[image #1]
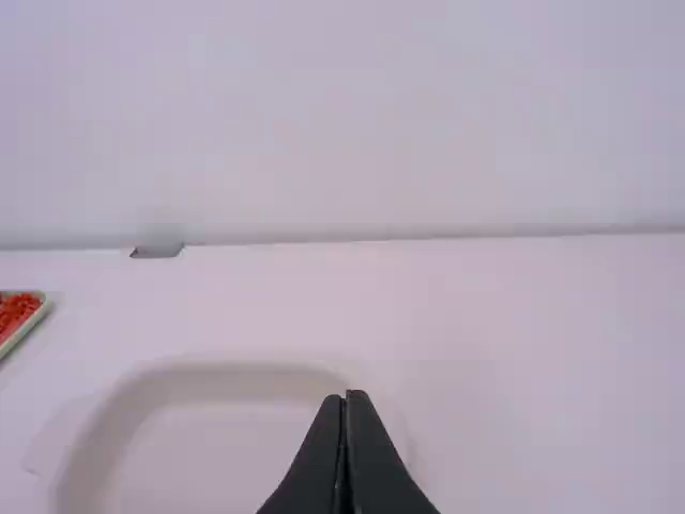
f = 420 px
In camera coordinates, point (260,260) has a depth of 54 centimetres.
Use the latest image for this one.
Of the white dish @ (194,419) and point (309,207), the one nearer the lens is the white dish @ (194,419).
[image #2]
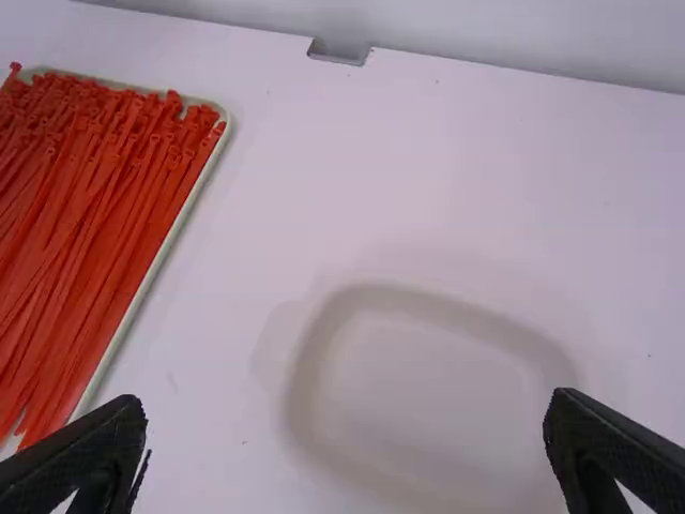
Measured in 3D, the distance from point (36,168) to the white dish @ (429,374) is 40 centimetres.
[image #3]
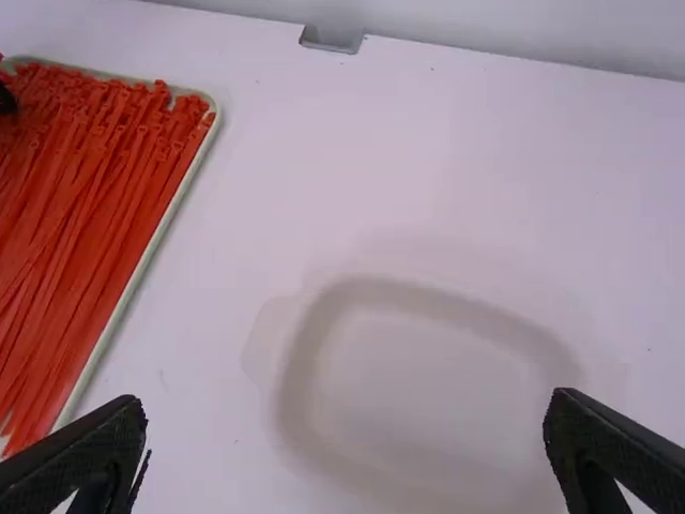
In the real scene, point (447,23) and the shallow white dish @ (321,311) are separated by 32 centimetres, point to point.
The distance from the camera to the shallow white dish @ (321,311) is 32 centimetres.
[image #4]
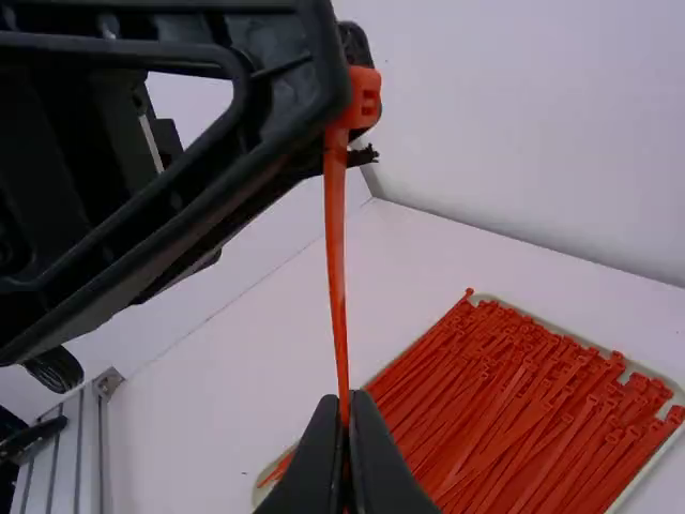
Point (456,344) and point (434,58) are 39 centimetres apart.
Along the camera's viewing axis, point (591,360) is 42 centimetres out.
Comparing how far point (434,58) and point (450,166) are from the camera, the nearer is point (434,58).
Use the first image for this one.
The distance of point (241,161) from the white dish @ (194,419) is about 33 centimetres.
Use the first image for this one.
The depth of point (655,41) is 48 centimetres.
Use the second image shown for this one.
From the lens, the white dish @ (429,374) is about 30 centimetres away.
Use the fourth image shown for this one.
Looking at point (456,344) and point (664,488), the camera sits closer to point (664,488).
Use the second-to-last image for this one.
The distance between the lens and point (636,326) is 30 centimetres.
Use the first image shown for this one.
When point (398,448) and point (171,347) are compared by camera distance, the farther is point (171,347).
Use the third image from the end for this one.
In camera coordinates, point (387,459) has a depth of 28 centimetres.
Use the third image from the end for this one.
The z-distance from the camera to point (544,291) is 32 centimetres.
